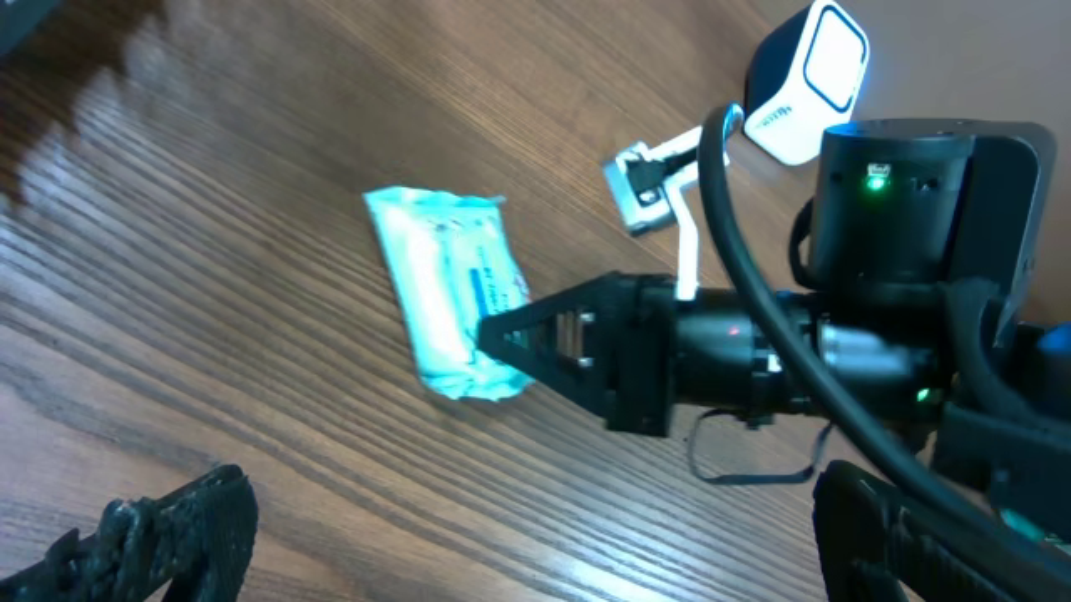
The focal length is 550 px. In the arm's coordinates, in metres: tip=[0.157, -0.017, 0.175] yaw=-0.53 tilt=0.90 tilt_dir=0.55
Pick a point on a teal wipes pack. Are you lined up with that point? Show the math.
Teal wipes pack: pixel (456, 273)
Spot straight below the gripper: (319, 479)
Error right in the image ≈ 0.049 m
Error up in the image ≈ 0.104 m
Image right, in the arm's axes = (cos(yaw), sin(yaw)) = (cos(-0.53), sin(-0.53)) = (0.863, -0.506)
Image up, in the arm's axes = (-sin(yaw), cos(yaw)) = (0.506, 0.863)
Move = error right * image right + error up * image up = 0.049 * (0.863, -0.506) + 0.104 * (0.506, 0.863) = (0.095, 0.065) m
Target = tip + move = (0.157, -0.017) + (0.095, 0.065) = (0.252, 0.048) m
Distance to move = sqrt(0.095^2 + 0.065^2) = 0.115 m
Lined up (within 0.02 m)? 0.115 >= 0.02, so no
